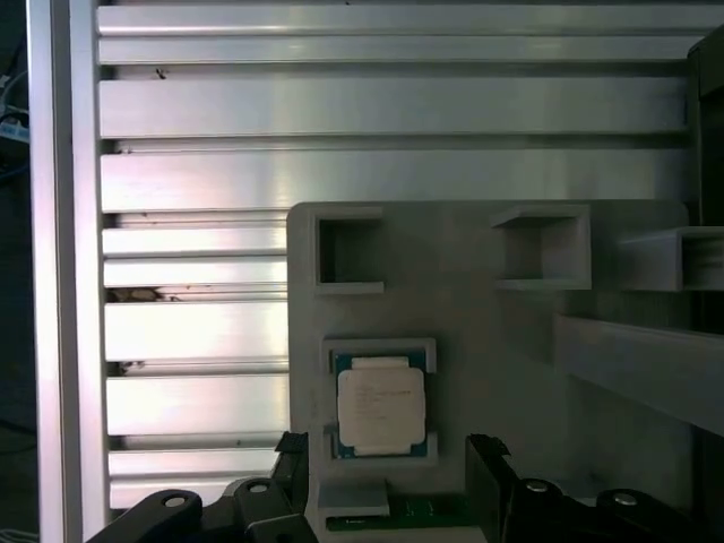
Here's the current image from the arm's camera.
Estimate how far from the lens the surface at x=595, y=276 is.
Roughly 9.3 in from the viewpoint.

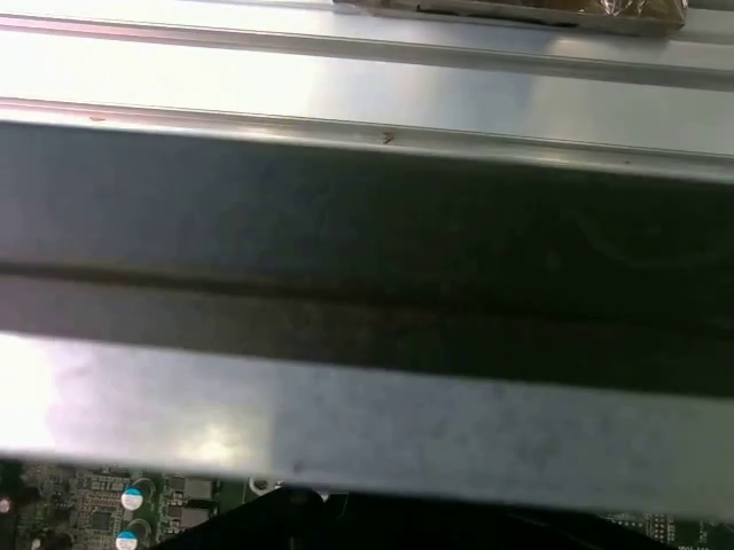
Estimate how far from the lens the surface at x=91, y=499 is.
Roughly 6.7 in from the viewpoint.

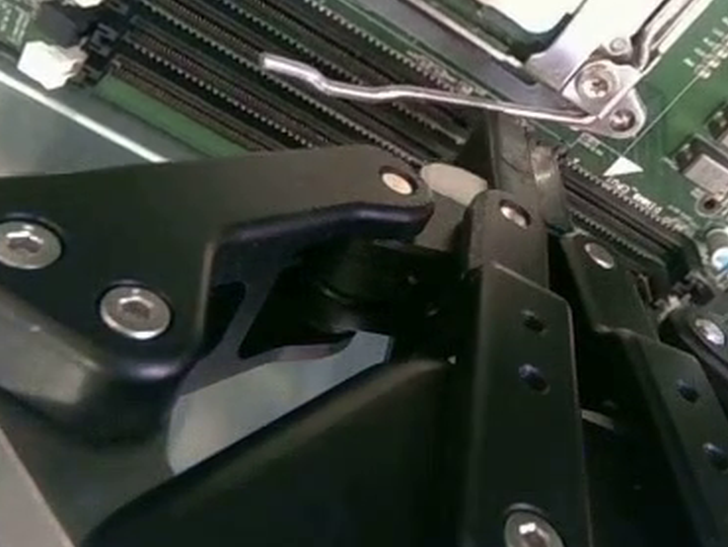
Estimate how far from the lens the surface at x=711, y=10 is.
Roughly 5.8 in from the viewpoint.

